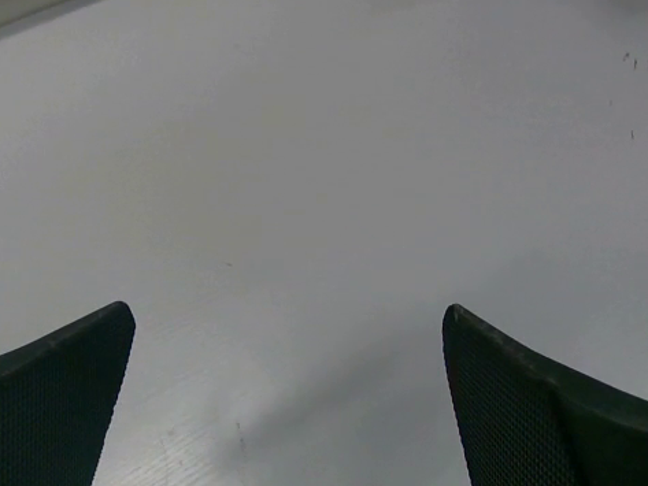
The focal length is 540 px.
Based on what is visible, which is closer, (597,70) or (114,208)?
(114,208)

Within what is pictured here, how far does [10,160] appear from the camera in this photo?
425 millimetres

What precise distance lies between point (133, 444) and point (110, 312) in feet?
0.899

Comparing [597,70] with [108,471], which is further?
[597,70]

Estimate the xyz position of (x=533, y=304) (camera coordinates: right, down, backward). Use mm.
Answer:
(166, 49, -430)

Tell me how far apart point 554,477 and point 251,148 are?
39.9cm

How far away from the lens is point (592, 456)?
0.071m

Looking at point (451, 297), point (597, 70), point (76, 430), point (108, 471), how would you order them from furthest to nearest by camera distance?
1. point (597, 70)
2. point (451, 297)
3. point (108, 471)
4. point (76, 430)

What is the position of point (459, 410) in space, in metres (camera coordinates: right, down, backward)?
(0.033, 0.041, -0.132)

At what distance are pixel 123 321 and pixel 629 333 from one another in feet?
1.364

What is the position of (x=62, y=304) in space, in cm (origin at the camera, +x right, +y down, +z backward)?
(-19.5, 4.6, -39.2)

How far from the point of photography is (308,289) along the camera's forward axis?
41.5cm

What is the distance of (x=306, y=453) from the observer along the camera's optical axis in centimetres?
37.5

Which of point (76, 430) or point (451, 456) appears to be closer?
point (76, 430)

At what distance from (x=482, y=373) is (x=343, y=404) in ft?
0.950

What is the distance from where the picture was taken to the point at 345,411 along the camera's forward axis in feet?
1.271

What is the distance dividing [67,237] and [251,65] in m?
0.216

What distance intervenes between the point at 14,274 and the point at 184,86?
0.207 metres

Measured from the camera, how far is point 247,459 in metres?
0.370

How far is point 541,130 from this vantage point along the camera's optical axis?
48.7 centimetres

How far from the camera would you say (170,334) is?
0.393 metres

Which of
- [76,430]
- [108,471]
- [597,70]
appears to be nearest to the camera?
[76,430]

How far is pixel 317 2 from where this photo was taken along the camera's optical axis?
20.13 inches
